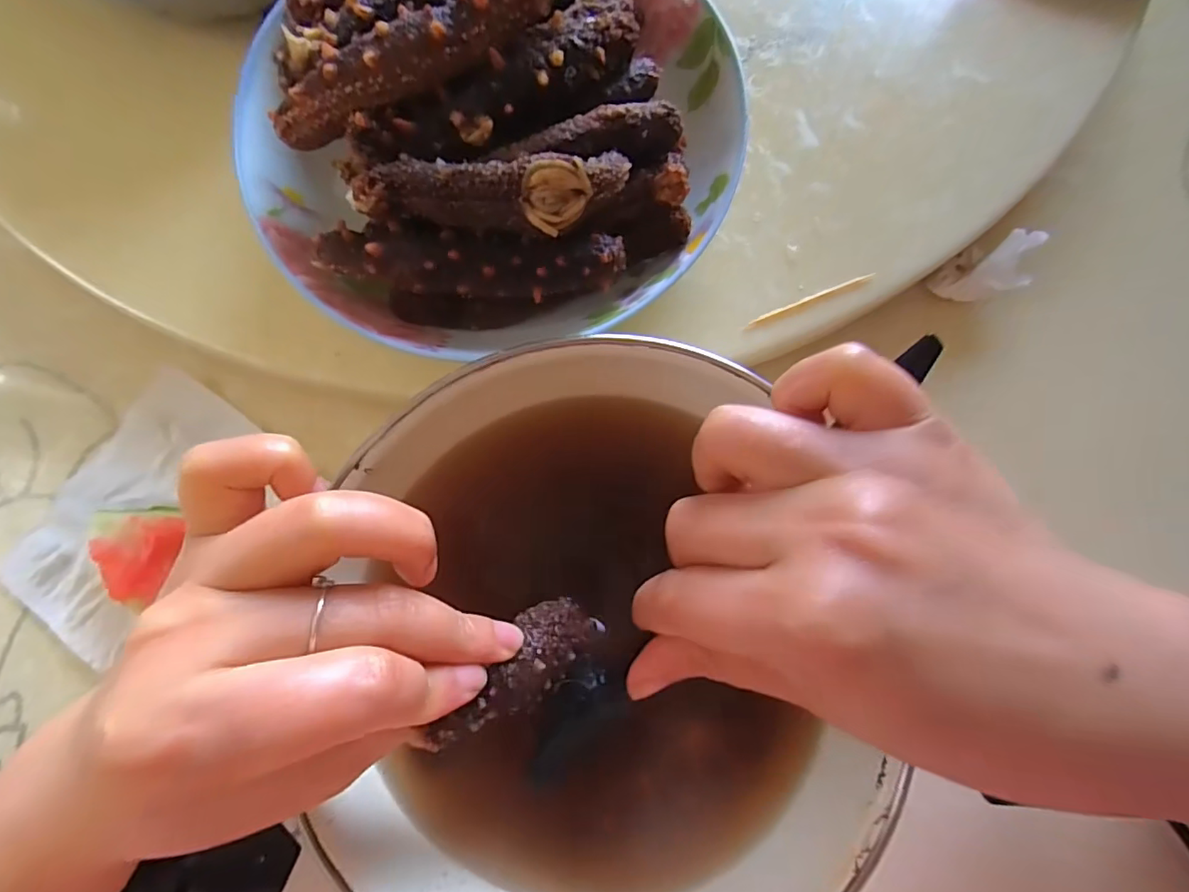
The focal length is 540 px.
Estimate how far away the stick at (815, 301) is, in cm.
23.5
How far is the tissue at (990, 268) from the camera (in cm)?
25.9
